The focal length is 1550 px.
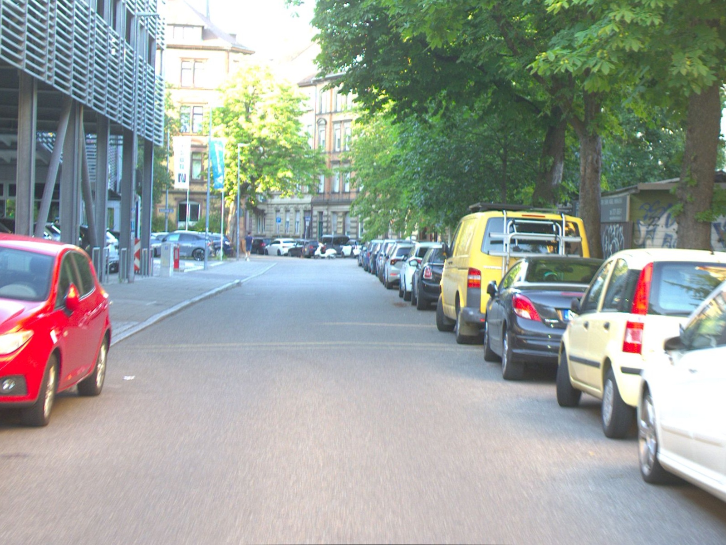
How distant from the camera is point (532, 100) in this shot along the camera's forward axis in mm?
40631

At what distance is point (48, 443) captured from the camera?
11.1 meters

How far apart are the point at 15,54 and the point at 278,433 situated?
2119 centimetres

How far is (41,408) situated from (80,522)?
3983mm

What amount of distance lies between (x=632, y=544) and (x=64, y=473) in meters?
3.74

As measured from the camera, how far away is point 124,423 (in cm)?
1240

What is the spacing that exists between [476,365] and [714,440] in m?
10.4

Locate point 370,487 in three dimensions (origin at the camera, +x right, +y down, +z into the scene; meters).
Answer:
(0.05, 1.28, 9.33)

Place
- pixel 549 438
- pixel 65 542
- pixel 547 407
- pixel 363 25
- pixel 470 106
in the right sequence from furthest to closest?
pixel 470 106 > pixel 363 25 > pixel 547 407 > pixel 549 438 > pixel 65 542

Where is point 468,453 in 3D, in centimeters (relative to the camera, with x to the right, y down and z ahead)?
(75, 128, 1108)

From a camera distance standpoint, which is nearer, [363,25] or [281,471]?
[281,471]

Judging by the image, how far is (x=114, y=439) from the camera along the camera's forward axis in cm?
1131

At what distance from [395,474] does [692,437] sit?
2.05 meters

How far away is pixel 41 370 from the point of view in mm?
11745

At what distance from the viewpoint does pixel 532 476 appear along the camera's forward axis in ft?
32.8

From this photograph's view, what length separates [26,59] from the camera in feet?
103

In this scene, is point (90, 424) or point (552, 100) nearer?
point (90, 424)

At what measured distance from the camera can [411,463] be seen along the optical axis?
1036cm

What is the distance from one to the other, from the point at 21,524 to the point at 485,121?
1597 inches

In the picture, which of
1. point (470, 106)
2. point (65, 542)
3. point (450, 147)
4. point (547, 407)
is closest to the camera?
point (65, 542)

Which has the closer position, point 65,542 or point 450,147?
point 65,542

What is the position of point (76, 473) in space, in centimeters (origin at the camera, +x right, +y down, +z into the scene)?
(-182, 126, 987)

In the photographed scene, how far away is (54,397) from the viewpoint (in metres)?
11.9
